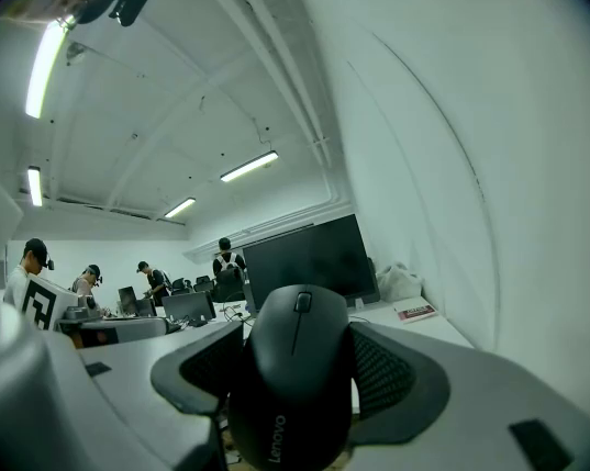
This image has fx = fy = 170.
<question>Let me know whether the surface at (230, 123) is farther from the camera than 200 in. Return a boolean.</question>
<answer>False</answer>
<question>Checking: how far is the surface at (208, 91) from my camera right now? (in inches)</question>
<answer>Somewhere near 65.0 in.</answer>
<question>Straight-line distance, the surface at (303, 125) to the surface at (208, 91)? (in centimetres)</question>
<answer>approx 142.0 cm</answer>
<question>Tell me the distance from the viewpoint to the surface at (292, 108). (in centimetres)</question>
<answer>Its depth is about 181.7 cm.</answer>
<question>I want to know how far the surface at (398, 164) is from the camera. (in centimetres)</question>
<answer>I'd estimate 63.8 cm.</answer>
